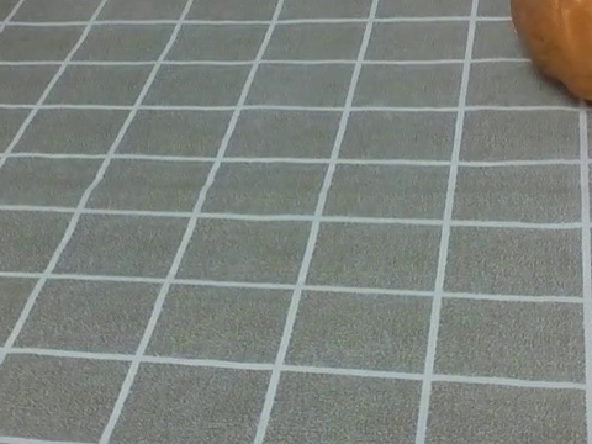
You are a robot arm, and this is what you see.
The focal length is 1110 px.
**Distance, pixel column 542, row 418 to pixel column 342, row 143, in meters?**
0.153 meters.

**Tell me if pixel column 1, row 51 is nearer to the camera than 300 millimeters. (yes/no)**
No.

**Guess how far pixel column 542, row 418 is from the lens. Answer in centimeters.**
31.1 centimeters.

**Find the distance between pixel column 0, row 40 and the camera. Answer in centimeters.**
51.6 centimeters.

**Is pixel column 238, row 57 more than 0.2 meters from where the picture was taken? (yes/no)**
Yes.

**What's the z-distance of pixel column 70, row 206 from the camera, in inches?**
16.0 inches.

